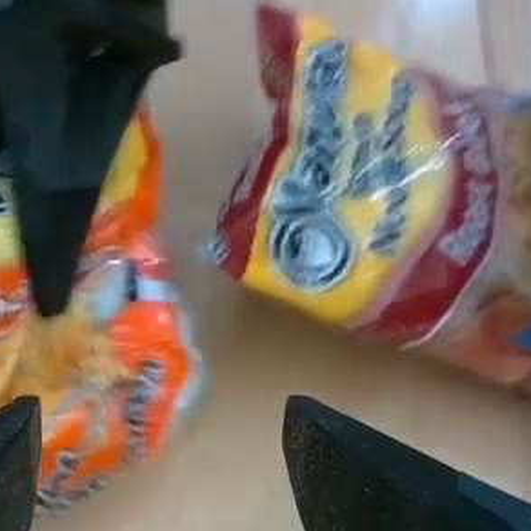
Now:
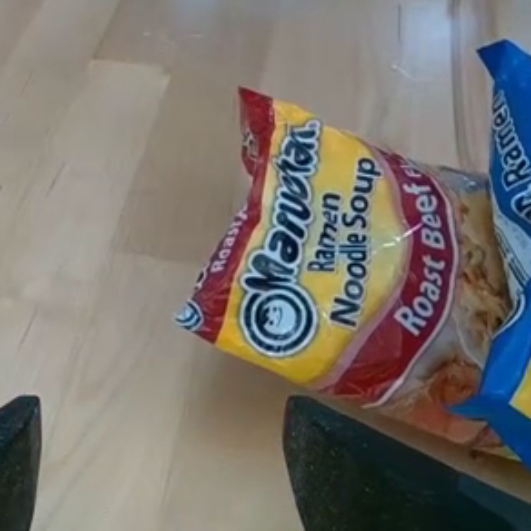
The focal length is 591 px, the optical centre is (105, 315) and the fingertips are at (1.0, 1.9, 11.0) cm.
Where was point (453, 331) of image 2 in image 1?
[503, 260]
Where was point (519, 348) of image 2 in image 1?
out of view
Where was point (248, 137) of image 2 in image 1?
[266, 58]
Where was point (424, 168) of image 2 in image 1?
[463, 86]
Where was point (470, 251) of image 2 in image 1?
[517, 175]
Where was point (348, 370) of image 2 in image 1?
[390, 304]
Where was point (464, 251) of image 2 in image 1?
[511, 175]
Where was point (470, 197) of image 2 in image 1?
[514, 116]
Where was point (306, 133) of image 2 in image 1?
[332, 51]
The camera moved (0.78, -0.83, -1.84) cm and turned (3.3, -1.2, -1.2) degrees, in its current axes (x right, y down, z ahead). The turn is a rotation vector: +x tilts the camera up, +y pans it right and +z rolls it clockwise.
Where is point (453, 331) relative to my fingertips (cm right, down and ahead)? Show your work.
Match in image 1: (503, 260)
Lens distortion: small
Corrected for the turn = (503, 260) rotated by (-3.3, 1.2, 1.2) degrees = (521, 302)
Parallax in x = 521 - 453 = 68 px
Pixels from centre = 521 - 105 = 416 px
Depth = (focal length * move right - pixels from centre * move ahead) / parallax = (591 * 0.78 - 416 * (-1.84)) / 68 = (460.98 - (-765.44)) / 68 = 1226.42 / 68 = 18.0 cm
Right of the camera = (x - centre x) * depth / focal length = (453 - 105) * 18.0 / 591 = 10.6 cm
Down from the camera = (y - centre y) * depth / focal length = (331 - 315) * 18.0 / 591 = 0.5 cm
Offset = (right, down, depth) - fingertips = (10.6, 0.5, 18.0) - (1.0, 1.9, 11.0) = (9.6, -1.4, 7.0) cm
Between the fingers? no
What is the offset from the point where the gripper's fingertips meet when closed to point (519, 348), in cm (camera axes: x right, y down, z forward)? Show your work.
Match in image 1: out of view, so can't triangulate
Depth ~ 14.0 cm
Right of the camera = (x - centre x) * depth / focal length = (519 - 105) * 14.0 / 591 = 9.8 cm
Down from the camera = (y - centre y) * depth / focal length = (348 - 315) * 14.0 / 591 = 0.8 cm
Offset = (right, down, depth) - fingertips = (9.8, 0.8, 14.0) - (1.0, 1.9, 11.0) = (8.8, -1.1, 3.0) cm
Between the fingers? no
